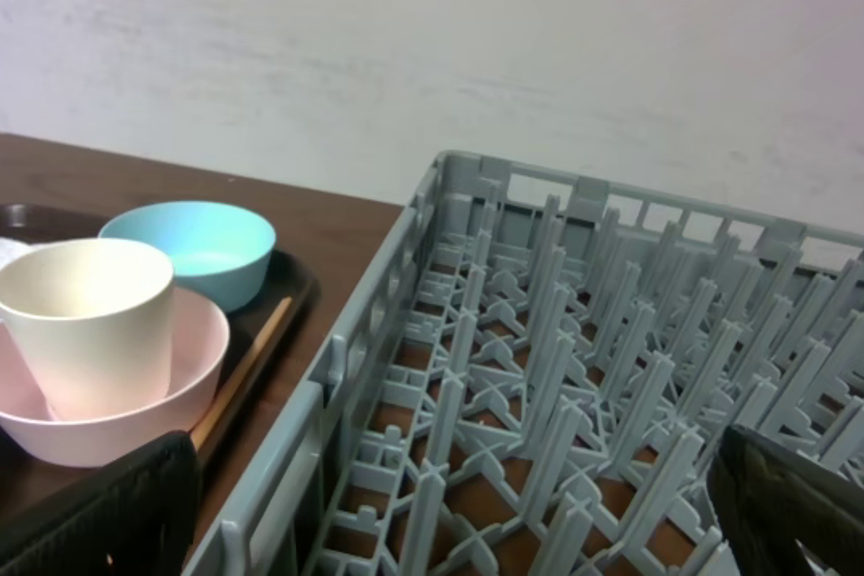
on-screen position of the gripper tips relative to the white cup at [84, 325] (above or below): below
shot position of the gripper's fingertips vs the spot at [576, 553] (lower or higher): higher
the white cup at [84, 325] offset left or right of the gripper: left 15.9 centimetres
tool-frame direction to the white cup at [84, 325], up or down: down
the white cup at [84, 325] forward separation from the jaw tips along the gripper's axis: 12.6 centimetres
